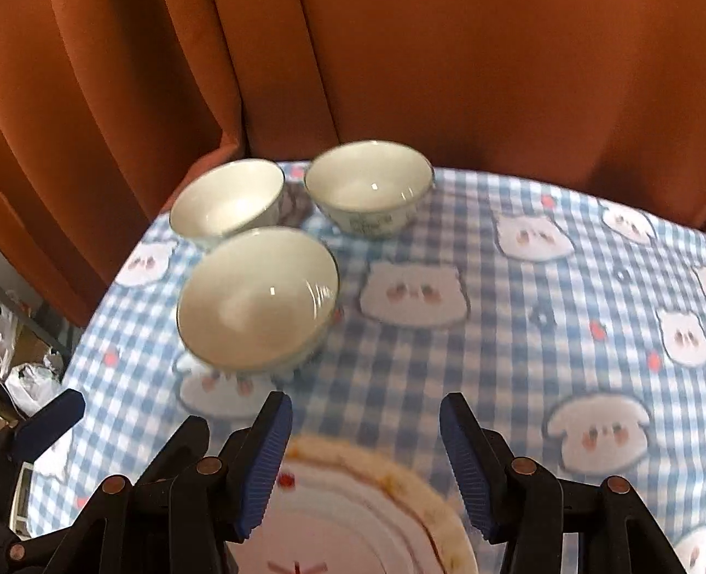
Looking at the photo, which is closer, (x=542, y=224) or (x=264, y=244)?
(x=264, y=244)

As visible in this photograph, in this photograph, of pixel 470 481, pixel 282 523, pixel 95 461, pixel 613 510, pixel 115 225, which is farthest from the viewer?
pixel 115 225

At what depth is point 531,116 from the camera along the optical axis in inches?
12.96

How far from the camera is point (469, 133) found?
0.376m

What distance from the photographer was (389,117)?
1.258ft

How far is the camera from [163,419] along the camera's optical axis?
250 mm

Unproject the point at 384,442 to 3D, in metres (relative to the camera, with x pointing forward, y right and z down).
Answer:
(0.230, 0.023, 0.115)

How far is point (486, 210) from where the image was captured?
36.9cm

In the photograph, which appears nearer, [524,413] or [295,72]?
[524,413]

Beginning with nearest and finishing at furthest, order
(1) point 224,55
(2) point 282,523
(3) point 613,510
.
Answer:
(3) point 613,510 < (2) point 282,523 < (1) point 224,55

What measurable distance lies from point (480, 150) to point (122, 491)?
46.2cm

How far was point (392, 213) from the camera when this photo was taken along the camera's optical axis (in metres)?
0.286

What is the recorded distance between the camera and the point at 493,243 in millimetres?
341

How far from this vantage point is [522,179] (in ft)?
1.335

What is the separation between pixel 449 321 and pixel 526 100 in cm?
27.9

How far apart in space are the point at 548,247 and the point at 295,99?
1.131ft

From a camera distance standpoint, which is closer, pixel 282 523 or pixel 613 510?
pixel 613 510

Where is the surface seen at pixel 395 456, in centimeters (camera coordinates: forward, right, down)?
(22.2, 3.1, 12.3)

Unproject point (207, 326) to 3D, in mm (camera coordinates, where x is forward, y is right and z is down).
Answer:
(253, -117, 30)

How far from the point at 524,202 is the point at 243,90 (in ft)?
1.238

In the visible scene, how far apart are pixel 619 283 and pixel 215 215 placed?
46.8cm

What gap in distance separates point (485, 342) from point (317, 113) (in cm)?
33.2

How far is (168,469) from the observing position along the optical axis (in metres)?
0.092
